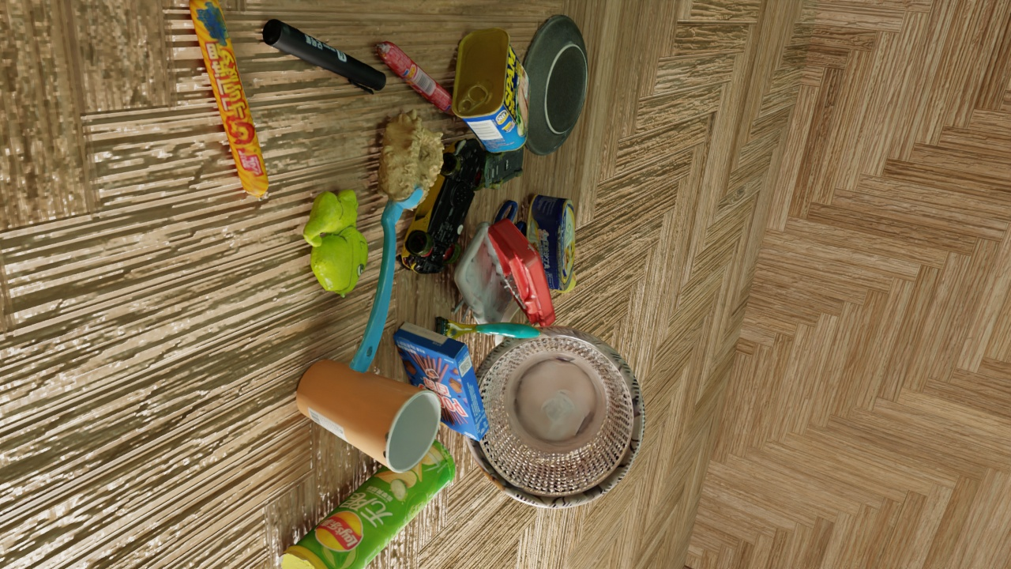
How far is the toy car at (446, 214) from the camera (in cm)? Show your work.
Opposite edges: (475, 139), (417, 273)
Actual size across the line of sight ≈ 15.5 cm
Size in pixels = √((475 - 417)² + (273 - 139)²) = 146 px
Focal length ≈ 720 px
Depth = focal length × actual size / size in pixels = 720 × 15.5 / 146 = 76.4 cm
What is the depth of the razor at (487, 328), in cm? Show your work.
Opposite edges: (435, 326), (539, 335)
Actual size across the line of sight ≈ 12.7 cm
Size in pixels = √((539 - 435)² + (335 - 326)²) = 104 px
Depth = focal length × actual size / size in pixels = 720 × 12.7 / 104 = 87.9 cm
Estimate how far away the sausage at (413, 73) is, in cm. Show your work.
Opposite edges: (376, 44), (452, 113)
Actual size across the line of sight ≈ 10.0 cm
Size in pixels = √((452 - 376)² + (113 - 44)²) = 103 px
Depth = focal length × actual size / size in pixels = 720 × 10.0 / 103 = 69.9 cm
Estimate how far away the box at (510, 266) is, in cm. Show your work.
Opposite edges: (504, 218), (504, 322)
Actual size across the line of sight ≈ 12.6 cm
Size in pixels = 322 - 218 = 104 px
Depth = focal length × actual size / size in pixels = 720 × 12.6 / 104 = 87.2 cm
